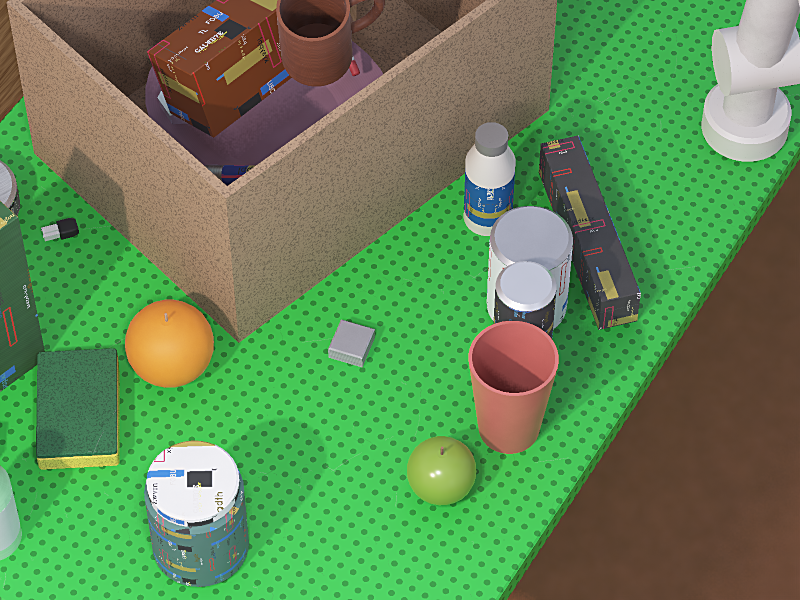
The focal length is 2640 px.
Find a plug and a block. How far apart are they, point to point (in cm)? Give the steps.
Plug: pixel (61, 229), depth ≈ 247.2 cm
Block: pixel (351, 343), depth ≈ 239.4 cm
Offset across the image ≈ 29.3 cm
Depth offset = 247.2 − 239.4 = 7.8 cm
Straight-line distance = √(offset across the image² + depth offset²) = √(29.3² + 7.8²) = 30.3 cm
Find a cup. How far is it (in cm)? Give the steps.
Pixel: (511, 370)
Edges: (472, 387), (551, 387)
Size in pixels = 551 − 472 = 79 px
True size ≈ 6.8 cm
Distance = focal length × true size ÷ size in pixels = 2640 × 6.8 ÷ 79 = 227.2 cm
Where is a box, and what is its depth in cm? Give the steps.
Pixel: (220, 63)
Edges: (167, 104), (276, 22)
Size in pixels = √((276 − 167)² + (104 − 22)²) = 136 px
True size ≈ 12.7 cm
Distance = focal length × true size ÷ size in pixels = 2640 × 12.7 ÷ 136 = 246.5 cm
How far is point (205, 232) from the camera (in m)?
2.316
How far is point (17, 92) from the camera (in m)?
3.160
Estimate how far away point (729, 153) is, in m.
2.525
